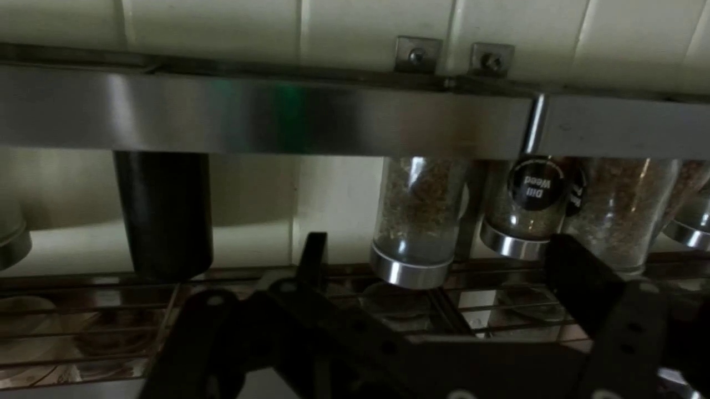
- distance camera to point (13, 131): 12 centimeters
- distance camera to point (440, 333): 22 centimeters
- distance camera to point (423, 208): 19 centimeters
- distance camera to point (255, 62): 21 centimeters
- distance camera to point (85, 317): 22 centimeters
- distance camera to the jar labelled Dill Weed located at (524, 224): 23 centimeters
